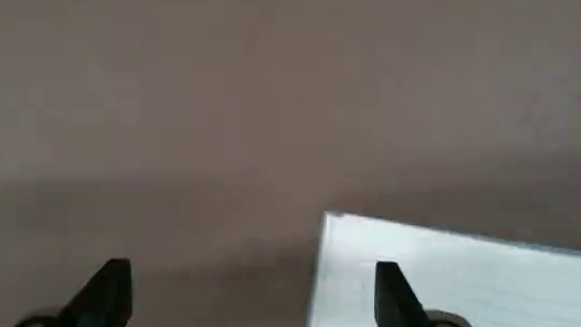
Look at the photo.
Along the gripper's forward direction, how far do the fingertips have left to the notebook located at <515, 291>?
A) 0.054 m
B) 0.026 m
A) 0.054 m
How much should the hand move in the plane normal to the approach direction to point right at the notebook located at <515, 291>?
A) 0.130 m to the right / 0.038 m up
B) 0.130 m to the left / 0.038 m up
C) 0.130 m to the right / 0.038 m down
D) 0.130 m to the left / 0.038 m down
C) 0.130 m to the right / 0.038 m down
